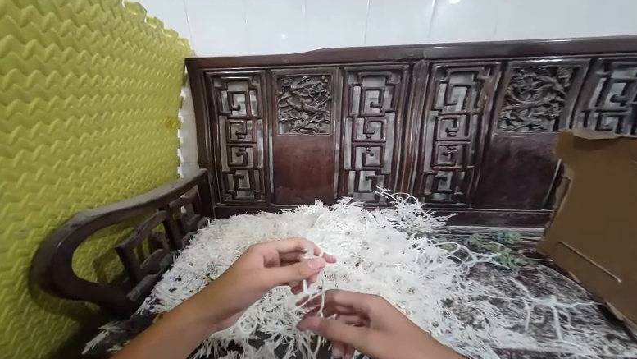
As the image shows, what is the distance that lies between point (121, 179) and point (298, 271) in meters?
0.492

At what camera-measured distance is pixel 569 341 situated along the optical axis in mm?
452

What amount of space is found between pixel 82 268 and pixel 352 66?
33.37 inches

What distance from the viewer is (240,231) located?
0.677 metres

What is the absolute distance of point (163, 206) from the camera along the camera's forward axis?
548 mm

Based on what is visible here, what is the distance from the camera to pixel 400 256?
535 millimetres

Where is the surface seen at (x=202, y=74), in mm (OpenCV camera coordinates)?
(-321, -381, 682)

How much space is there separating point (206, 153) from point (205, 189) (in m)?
0.148

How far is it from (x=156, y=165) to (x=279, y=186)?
362mm

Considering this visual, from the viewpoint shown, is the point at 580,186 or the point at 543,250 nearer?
the point at 580,186

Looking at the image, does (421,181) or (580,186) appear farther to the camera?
(421,181)

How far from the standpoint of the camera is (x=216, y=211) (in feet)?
2.671

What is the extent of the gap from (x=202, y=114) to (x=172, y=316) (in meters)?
0.693

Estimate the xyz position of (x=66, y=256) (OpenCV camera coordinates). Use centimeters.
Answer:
(-34.8, 14.1, 30.9)

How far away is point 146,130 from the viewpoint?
1.837 feet

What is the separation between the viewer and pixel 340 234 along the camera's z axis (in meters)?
0.612

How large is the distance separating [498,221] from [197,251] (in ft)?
2.899

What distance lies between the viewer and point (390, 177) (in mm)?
792

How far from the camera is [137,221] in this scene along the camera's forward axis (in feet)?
1.948

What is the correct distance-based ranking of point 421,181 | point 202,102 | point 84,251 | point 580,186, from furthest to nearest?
point 421,181 → point 202,102 → point 580,186 → point 84,251

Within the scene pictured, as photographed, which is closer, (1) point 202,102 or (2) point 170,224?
(2) point 170,224

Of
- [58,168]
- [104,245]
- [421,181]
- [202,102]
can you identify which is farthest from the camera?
[421,181]

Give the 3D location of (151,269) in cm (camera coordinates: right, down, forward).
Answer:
(-34.8, 24.9, 49.0)
